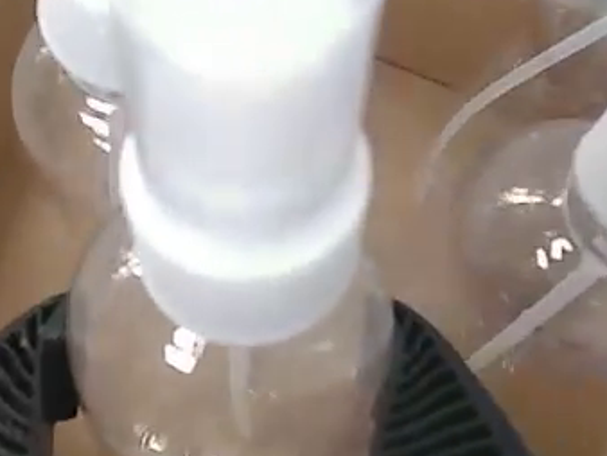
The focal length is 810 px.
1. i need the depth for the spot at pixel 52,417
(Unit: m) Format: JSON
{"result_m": 0.113}
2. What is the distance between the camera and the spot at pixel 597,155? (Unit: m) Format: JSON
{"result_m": 0.109}
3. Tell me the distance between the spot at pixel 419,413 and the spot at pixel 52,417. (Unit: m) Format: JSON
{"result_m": 0.051}
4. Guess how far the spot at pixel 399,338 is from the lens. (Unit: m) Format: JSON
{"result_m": 0.128}
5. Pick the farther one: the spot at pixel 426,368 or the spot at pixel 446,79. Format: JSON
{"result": "spot at pixel 446,79"}
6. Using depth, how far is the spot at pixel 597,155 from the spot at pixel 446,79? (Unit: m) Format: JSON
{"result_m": 0.128}
